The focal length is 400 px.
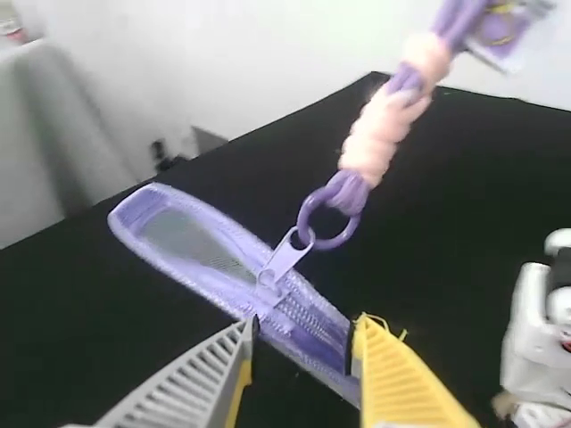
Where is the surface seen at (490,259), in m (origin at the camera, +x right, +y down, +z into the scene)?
(0.202, 0.046, 0.383)

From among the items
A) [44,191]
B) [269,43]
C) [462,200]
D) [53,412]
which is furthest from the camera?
[269,43]

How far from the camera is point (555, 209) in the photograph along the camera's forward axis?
42.1cm

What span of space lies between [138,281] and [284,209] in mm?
176

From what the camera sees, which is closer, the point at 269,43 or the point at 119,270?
the point at 119,270

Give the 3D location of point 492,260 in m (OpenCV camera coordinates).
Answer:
(0.203, 0.047, 0.381)

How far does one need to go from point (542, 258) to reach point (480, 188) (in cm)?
10.6

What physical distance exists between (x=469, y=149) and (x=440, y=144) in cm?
3.5

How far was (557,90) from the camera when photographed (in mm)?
609

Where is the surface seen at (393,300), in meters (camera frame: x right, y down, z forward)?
(0.105, 0.080, 0.362)

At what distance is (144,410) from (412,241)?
368 millimetres

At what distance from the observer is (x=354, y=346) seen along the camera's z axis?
0.371 feet

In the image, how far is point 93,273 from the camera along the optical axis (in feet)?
1.42

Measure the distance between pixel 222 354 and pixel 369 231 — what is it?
0.35m

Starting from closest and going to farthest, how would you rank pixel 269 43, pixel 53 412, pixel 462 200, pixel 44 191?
1. pixel 53 412
2. pixel 462 200
3. pixel 44 191
4. pixel 269 43

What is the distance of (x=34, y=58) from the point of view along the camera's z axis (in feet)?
2.22

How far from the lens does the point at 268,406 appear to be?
30.1cm

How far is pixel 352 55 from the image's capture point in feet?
3.06

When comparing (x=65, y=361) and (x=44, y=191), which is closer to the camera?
(x=65, y=361)

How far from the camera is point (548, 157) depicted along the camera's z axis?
484 mm

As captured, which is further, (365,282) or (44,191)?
(44,191)

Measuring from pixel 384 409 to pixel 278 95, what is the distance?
46.26 inches

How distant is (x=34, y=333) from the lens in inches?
15.13
